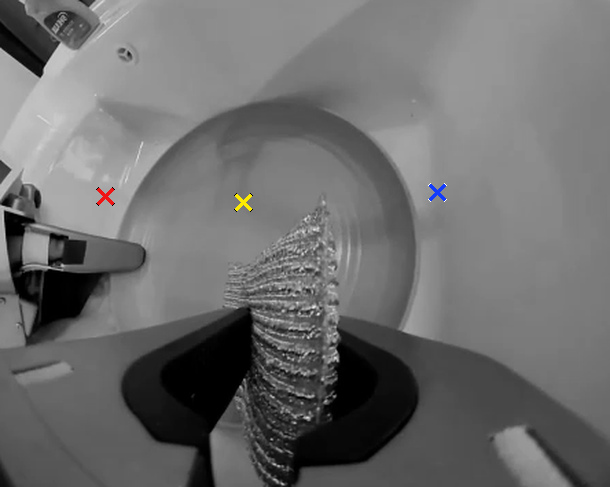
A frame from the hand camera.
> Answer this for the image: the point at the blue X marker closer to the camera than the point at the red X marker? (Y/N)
Y
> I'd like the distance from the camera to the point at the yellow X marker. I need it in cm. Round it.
Around 17 cm
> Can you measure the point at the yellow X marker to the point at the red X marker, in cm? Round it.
Around 19 cm
